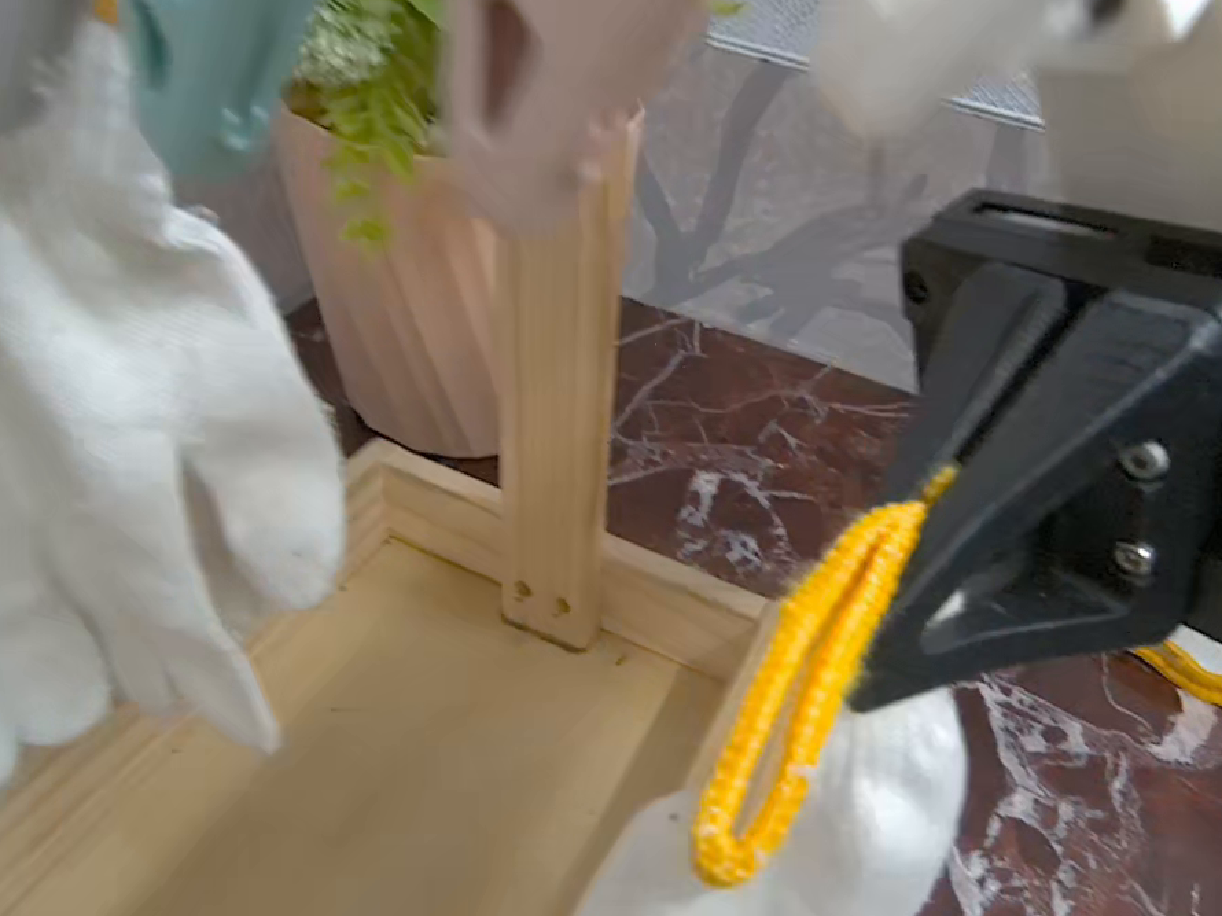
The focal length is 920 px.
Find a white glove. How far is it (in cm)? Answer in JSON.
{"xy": [161, 426], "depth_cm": 20.5}
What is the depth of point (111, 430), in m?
0.199
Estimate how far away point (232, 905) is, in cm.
34.6
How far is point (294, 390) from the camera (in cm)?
21.8
